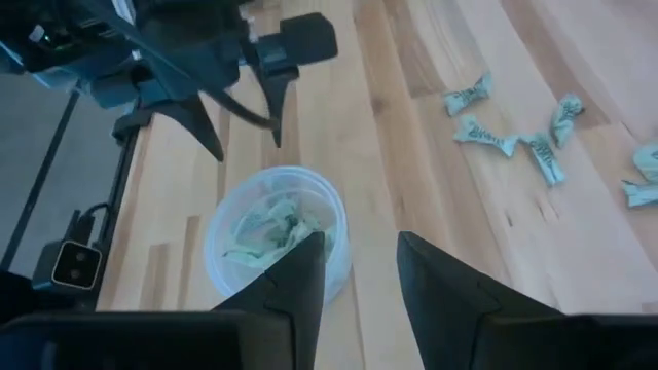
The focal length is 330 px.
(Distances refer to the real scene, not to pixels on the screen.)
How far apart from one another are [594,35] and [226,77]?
37.9 cm

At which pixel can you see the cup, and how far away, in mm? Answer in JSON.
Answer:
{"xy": [278, 234], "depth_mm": 267}

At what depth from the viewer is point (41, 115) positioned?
2089mm

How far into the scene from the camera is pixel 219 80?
0.208 metres

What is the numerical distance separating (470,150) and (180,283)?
31.5cm

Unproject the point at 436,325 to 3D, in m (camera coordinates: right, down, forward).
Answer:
(0.025, 0.032, 0.077)

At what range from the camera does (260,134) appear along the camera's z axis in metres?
0.402

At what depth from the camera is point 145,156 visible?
436 millimetres

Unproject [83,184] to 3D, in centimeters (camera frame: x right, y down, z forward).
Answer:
(-125.5, -1.5, 169.4)

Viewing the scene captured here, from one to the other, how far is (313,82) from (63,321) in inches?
16.24

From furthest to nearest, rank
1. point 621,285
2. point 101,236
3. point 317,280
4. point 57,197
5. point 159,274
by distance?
point 57,197
point 101,236
point 159,274
point 621,285
point 317,280

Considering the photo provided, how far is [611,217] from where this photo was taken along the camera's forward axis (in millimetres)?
262

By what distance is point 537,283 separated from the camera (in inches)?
10.01

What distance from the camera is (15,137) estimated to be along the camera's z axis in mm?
2037

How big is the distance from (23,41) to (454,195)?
0.756 meters

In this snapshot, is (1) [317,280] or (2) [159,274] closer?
(1) [317,280]

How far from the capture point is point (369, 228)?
31.0cm

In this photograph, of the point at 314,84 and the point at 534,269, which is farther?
the point at 314,84
